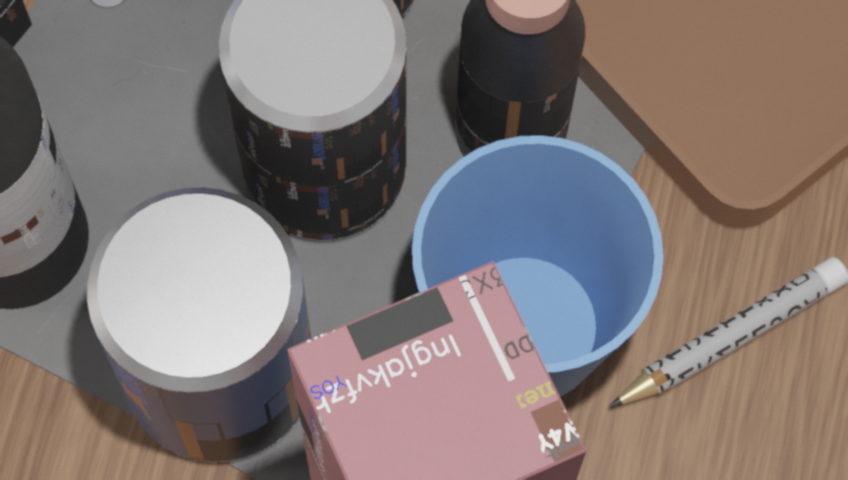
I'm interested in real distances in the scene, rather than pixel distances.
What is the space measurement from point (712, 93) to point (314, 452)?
261 millimetres

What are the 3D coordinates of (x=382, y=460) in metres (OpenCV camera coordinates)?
(-0.012, 0.064, 0.618)

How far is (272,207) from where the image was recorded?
2.717 feet

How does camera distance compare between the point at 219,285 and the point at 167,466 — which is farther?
the point at 167,466

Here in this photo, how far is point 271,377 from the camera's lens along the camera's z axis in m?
0.742

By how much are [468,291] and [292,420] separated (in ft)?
0.646

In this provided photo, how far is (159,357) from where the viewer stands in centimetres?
72.0

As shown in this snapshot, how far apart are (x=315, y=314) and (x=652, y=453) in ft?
0.468

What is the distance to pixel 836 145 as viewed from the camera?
84.3cm

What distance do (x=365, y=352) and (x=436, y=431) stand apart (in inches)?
1.25

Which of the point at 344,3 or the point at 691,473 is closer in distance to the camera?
the point at 344,3

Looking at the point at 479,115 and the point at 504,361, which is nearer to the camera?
the point at 504,361

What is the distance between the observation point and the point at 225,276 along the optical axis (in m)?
0.730

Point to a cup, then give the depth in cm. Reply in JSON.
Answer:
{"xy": [548, 244], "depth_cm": 83.2}

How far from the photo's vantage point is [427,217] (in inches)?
29.84

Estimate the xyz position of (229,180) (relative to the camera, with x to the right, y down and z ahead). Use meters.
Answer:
(-0.078, -0.024, 0.860)

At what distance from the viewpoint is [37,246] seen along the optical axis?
31.16 inches

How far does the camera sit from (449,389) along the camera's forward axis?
2.052 feet
